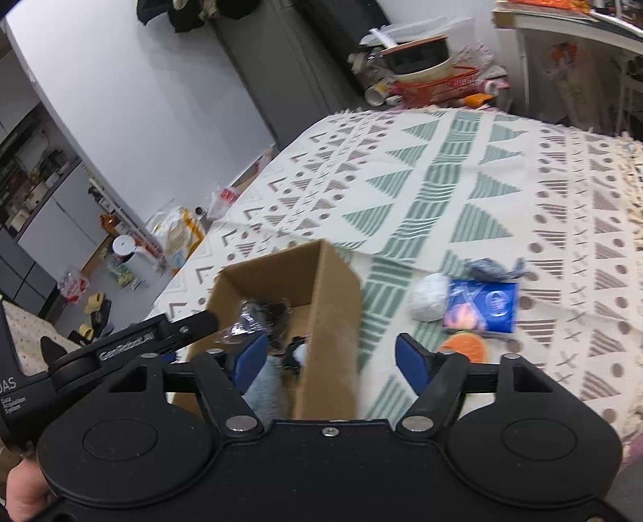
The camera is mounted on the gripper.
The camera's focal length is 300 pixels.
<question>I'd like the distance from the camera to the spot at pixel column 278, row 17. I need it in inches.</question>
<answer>38.1 in</answer>
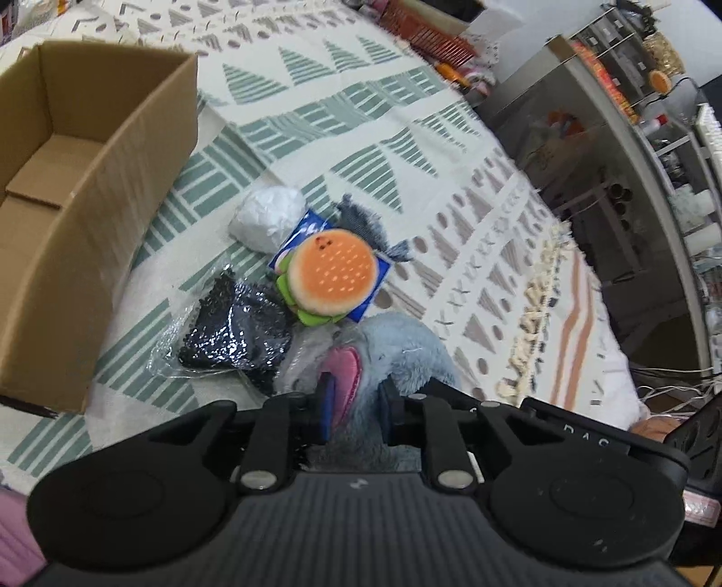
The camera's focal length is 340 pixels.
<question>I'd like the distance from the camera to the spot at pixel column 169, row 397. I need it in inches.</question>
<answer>6.6 in</answer>
